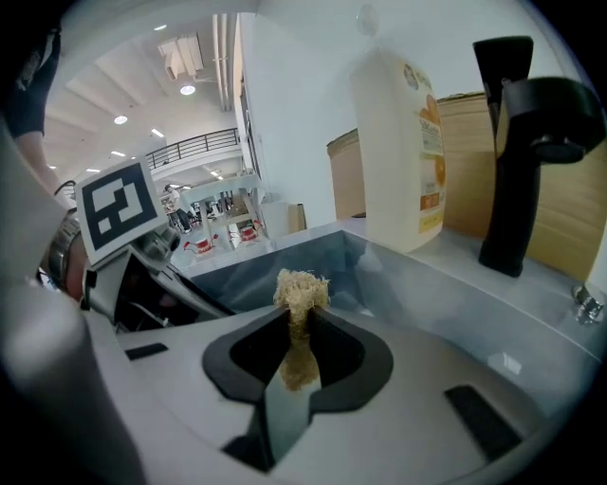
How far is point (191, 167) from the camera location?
4.364 m

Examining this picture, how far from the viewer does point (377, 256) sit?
0.567ft

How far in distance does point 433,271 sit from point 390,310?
9.7cm

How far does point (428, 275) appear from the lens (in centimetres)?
11.0

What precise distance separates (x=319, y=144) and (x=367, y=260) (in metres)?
0.492

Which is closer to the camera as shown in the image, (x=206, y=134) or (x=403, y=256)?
(x=403, y=256)

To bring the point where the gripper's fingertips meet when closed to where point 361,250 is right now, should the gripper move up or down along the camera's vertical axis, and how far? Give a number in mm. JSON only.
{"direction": "up", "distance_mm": 33}

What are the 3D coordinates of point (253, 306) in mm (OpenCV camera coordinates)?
(-80, 113, 212)

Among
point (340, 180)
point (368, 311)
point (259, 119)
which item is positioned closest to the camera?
point (368, 311)

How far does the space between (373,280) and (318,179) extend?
50.3cm

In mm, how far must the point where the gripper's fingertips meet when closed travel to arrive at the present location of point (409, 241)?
127

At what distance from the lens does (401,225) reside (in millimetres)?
130

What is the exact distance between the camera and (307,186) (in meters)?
0.700

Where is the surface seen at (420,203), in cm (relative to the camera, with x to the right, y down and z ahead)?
(11.0, -3.2, 11.0)

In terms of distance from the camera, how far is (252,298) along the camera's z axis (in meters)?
0.208

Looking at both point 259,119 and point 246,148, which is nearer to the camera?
point 259,119

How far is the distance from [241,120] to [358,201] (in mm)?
5871

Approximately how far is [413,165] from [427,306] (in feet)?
0.466

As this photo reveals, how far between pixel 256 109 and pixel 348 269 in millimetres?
1907

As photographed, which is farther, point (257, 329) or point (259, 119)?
point (259, 119)

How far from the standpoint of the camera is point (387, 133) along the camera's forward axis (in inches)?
4.24

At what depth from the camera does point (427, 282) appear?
0.369 feet

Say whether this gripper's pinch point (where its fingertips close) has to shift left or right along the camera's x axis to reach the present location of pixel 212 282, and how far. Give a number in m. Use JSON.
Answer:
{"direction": "left", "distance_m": 0.120}

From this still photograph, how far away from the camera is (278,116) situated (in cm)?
77.7

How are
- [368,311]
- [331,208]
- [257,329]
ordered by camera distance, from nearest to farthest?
[257,329]
[368,311]
[331,208]

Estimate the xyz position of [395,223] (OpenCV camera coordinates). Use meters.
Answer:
(0.098, -0.015, 0.137)

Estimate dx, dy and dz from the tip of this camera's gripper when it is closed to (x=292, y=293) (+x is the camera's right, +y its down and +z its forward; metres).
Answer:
(-0.002, -0.007, 0.007)
